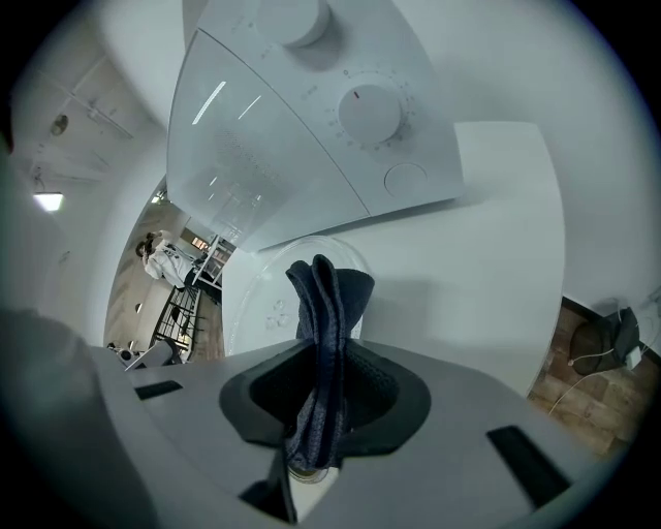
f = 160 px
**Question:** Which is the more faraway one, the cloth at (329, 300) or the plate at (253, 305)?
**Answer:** The plate.

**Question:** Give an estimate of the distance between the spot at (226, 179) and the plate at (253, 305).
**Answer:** About 21.6 cm.

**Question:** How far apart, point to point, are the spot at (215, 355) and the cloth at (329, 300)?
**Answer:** About 287.2 cm.

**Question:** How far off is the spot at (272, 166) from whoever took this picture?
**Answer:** About 13.9 cm.

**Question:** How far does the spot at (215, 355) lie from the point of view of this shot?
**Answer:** About 186.0 cm.

